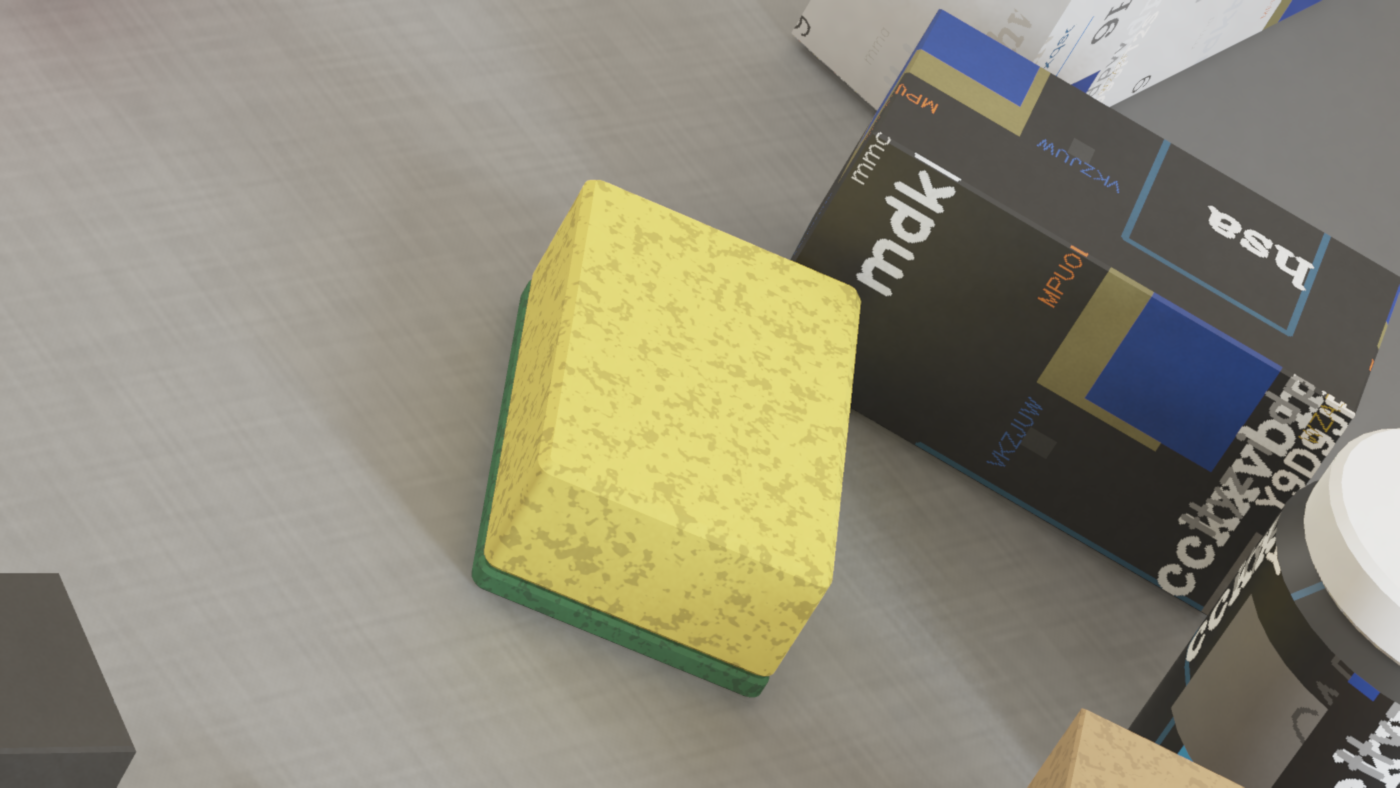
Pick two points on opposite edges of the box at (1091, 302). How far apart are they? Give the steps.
Actual size ≈ 9.1 cm
Edges: (984, 485), (1181, 149)
Size in pixels = √((1181 - 984)² + (485 - 149)²) = 389 px
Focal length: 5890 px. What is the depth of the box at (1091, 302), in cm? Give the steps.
Depth = focal length × actual size / size in pixels = 5890 × 9.1 / 389 = 137.8 cm
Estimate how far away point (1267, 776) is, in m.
1.261
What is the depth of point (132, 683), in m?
1.200
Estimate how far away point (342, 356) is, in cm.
130.6
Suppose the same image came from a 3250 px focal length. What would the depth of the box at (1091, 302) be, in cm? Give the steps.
Depth = focal length × actual size / size in pixels = 3250 × 9.1 / 389 = 76.0 cm
